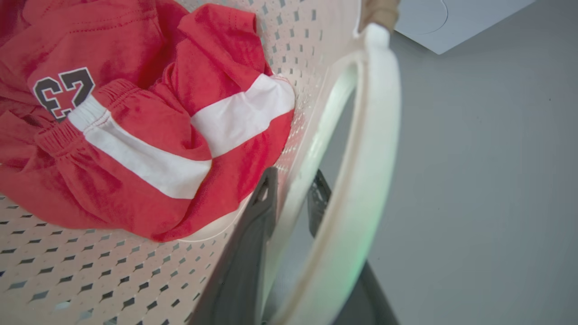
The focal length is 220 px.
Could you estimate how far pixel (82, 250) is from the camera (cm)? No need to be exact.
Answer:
17 cm or so.
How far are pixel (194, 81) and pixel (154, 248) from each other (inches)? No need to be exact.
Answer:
It's about 6 in.
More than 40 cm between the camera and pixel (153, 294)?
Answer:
no
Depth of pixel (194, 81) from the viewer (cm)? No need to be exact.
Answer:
Roughly 20 cm.
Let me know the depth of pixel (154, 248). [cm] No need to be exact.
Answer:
Its depth is about 19 cm.
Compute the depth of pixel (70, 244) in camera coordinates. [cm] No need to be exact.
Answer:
Pixel (70, 244) sits about 17 cm away.
